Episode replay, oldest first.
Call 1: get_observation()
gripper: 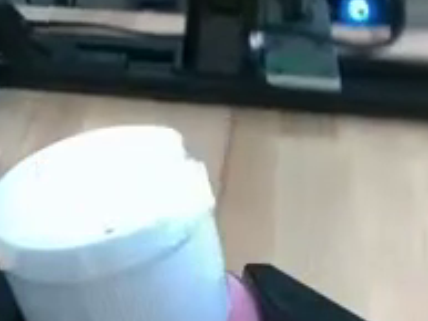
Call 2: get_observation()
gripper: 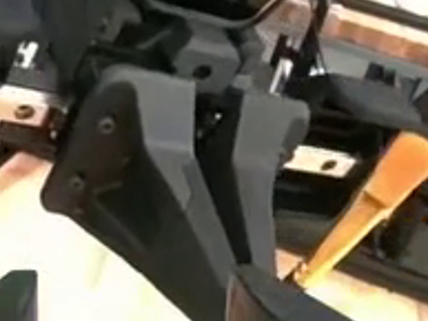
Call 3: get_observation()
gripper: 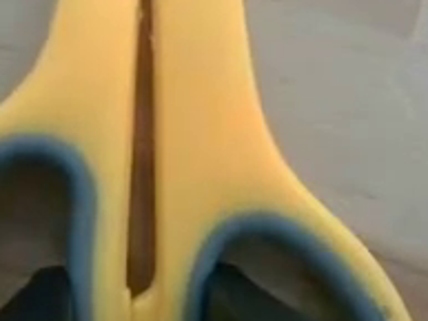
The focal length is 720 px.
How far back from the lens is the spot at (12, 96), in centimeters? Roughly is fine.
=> 10 centimeters
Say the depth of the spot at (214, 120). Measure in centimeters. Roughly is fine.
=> 10 centimeters
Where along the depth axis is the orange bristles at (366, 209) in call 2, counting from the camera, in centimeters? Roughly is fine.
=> 28 centimeters
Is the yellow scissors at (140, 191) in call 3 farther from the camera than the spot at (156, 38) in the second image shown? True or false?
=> False
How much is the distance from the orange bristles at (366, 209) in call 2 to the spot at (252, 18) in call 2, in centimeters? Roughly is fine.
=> 8 centimeters
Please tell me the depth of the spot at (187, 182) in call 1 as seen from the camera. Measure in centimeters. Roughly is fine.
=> 8 centimeters
